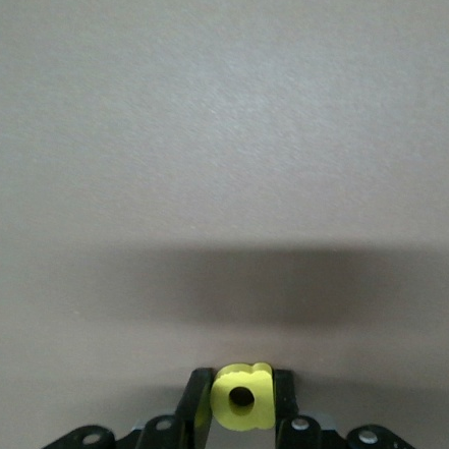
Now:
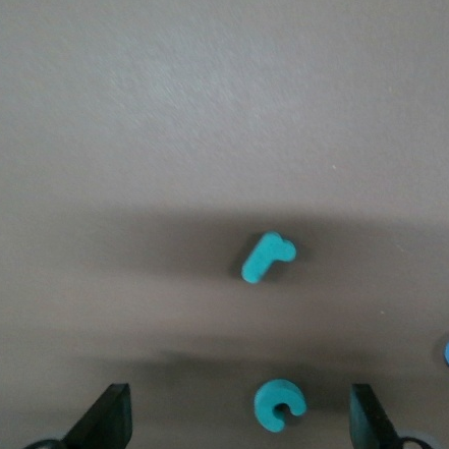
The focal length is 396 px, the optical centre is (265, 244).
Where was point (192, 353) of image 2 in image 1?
out of view
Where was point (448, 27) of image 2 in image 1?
out of view
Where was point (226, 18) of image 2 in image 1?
out of view
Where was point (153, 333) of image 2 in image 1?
[432, 218]
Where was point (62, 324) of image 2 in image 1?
[314, 213]
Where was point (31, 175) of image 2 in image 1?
[279, 15]
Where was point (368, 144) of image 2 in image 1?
out of view
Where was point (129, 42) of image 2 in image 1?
out of view
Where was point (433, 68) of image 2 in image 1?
out of view
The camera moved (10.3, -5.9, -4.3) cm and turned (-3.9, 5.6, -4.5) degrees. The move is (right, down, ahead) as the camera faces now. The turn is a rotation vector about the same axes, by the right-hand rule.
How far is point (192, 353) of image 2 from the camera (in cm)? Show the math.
In image 1: out of view, so can't triangulate
Depth by eye ≈ 19.6 cm
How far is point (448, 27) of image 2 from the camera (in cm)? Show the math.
In image 1: out of view, so can't triangulate
Depth by eye ≈ 17.1 cm
